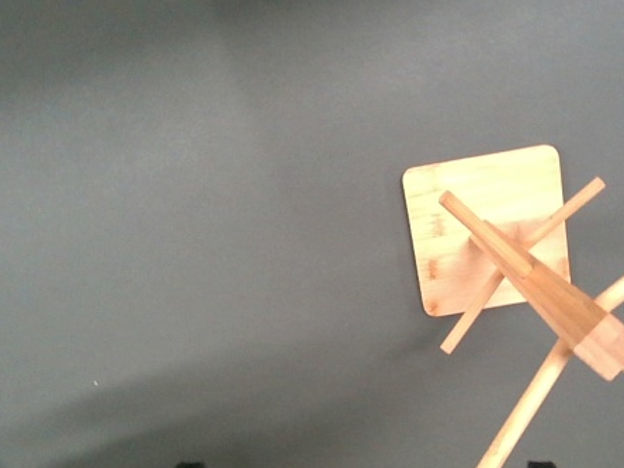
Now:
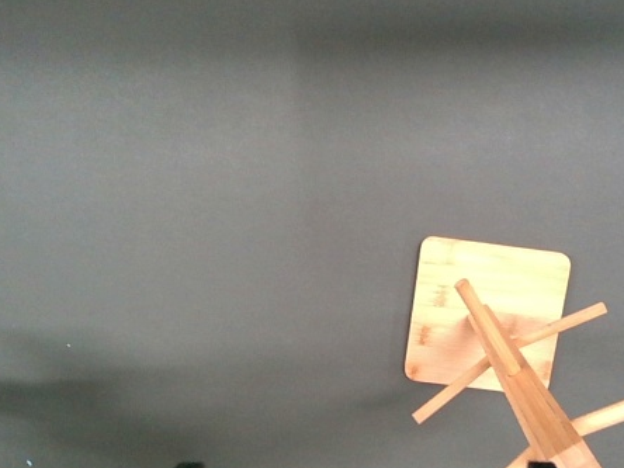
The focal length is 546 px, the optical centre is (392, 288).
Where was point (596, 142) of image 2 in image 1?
[549, 18]
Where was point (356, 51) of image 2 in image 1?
[275, 1]
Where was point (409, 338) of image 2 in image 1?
[419, 276]
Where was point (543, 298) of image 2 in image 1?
[540, 196]
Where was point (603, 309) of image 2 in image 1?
[601, 184]
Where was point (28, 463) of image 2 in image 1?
out of view
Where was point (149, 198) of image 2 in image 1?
[122, 217]
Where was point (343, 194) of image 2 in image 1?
[309, 153]
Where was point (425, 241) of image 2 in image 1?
[405, 174]
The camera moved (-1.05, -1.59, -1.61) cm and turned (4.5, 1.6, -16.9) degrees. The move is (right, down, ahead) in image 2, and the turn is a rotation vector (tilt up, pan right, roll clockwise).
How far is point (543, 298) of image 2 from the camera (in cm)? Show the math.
In image 1: (540, 196)
Lens distortion: small
With the camera's turn undone = (540, 196) rotated by (-4.5, -1.6, 16.9) degrees = (537, 283)
Shift in y = 283 - 298 = -15 px
Pixels from centre = 283 - 288 = -5 px
Depth = (focal length × move down - pixels from centre × move ahead) / shift = (546 × (-1.59) - (-5) × (-1.61)) / (-15) = (-868.14 - 8.05) / (-15) = -876.19 / (-15) = 58.4 cm
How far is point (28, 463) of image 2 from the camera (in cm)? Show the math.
In image 1: out of view, so can't triangulate
Depth by eye ≈ 64.0 cm
